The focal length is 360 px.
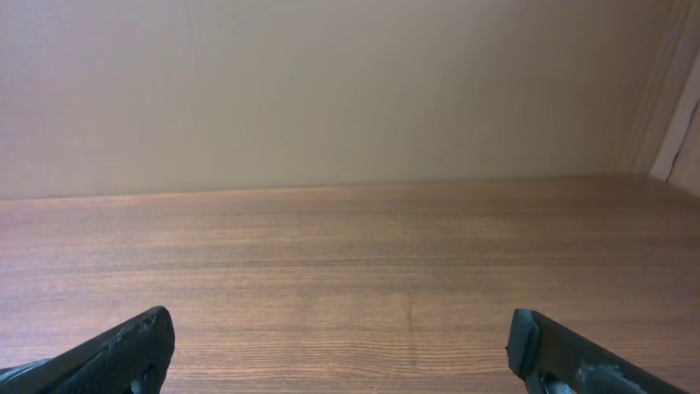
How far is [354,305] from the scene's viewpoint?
360 millimetres

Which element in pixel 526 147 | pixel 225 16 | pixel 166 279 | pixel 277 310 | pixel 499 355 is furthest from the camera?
pixel 526 147

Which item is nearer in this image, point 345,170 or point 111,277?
point 111,277

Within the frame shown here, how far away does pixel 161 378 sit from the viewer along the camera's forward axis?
3.51 inches

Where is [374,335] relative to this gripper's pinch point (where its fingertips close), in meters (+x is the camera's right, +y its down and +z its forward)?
(0.026, 0.093, 0.230)

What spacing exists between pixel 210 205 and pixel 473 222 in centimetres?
41.3

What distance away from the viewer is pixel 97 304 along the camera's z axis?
1.238ft

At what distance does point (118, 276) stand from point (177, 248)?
2.89 inches

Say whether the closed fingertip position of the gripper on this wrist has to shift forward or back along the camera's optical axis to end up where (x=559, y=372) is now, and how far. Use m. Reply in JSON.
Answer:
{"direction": "back", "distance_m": 0.018}

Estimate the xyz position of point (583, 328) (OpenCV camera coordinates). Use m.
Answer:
(0.216, 0.120, 0.319)

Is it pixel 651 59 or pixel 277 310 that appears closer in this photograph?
pixel 277 310

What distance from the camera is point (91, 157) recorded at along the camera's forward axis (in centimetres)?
61.4

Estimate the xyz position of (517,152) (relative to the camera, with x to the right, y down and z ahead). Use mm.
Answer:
(298, -76, 613)

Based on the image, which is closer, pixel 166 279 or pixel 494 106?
pixel 166 279

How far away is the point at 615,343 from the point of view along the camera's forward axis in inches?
11.98

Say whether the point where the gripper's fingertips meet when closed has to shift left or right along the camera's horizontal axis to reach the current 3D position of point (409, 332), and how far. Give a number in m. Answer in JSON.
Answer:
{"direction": "right", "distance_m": 0.058}

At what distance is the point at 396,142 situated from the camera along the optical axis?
0.605m

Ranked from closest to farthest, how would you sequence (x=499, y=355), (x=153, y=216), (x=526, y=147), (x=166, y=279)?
(x=499, y=355)
(x=166, y=279)
(x=153, y=216)
(x=526, y=147)

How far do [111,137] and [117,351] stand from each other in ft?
2.132

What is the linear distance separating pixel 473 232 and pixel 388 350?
0.227 m

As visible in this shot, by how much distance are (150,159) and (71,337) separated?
0.353m

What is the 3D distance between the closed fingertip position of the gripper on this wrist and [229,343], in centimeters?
27.1

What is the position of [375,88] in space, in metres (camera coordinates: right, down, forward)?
(0.047, -0.173, 0.566)

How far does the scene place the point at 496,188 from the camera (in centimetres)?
59.1

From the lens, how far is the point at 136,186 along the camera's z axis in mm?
639

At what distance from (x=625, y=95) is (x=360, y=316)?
1.860 ft

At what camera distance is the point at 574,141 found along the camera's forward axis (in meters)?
0.604
